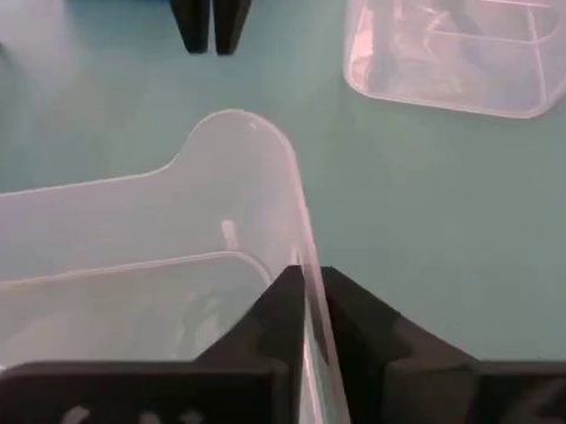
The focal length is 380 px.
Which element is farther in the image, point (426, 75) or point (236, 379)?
point (426, 75)

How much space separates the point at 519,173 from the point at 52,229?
0.24m

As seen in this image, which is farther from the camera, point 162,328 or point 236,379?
point 162,328

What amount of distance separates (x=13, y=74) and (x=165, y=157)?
13.3 centimetres

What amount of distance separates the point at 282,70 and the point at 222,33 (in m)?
0.14

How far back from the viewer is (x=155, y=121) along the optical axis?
0.746 ft

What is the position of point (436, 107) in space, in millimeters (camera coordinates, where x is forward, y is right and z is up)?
(231, 93, 63)

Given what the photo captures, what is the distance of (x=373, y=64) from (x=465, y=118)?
0.06 meters

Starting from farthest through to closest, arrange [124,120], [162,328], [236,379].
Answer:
[124,120] > [162,328] > [236,379]

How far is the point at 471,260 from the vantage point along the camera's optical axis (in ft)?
0.60

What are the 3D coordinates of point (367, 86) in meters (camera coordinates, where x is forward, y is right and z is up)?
(0.231, 0.051, 0.076)

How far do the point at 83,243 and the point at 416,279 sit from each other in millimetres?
160

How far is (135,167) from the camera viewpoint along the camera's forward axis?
21.0 centimetres

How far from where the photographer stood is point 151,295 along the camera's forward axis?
0.17 m

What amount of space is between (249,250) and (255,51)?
0.15 meters

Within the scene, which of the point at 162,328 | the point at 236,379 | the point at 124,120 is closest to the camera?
the point at 236,379

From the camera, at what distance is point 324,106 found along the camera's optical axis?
0.23 metres

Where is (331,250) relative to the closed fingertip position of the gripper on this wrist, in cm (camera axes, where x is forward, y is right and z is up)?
(7.6, 1.5, 0.2)

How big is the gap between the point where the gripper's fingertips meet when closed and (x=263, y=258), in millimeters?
75

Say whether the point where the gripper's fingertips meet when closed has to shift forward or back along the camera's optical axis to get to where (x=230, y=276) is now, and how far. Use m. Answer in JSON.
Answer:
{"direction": "forward", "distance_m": 0.070}

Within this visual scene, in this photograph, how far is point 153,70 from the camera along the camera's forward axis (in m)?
0.25

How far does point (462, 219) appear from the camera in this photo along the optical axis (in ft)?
0.63

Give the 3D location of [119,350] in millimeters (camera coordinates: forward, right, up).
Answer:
(161, -70, -59)

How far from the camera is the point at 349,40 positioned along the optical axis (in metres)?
0.22

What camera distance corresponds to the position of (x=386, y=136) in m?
0.22

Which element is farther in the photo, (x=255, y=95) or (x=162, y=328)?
(x=255, y=95)

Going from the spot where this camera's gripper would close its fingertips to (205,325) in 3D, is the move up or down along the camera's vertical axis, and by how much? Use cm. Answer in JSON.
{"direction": "down", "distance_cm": 3.0}
